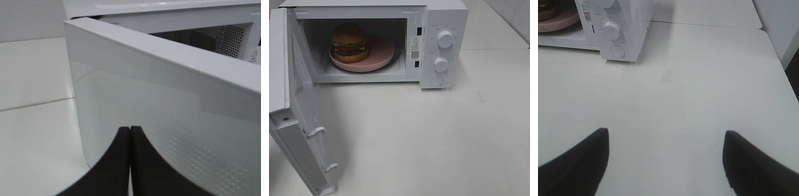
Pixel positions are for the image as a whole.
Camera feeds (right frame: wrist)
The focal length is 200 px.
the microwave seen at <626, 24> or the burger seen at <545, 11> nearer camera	microwave
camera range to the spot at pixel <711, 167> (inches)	14
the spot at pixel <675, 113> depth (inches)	17
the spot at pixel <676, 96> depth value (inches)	18
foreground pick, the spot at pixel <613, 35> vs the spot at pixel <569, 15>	spot at pixel <613, 35>
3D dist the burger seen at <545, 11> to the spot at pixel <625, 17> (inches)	10
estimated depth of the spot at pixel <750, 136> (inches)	16
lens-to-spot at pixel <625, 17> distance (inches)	17
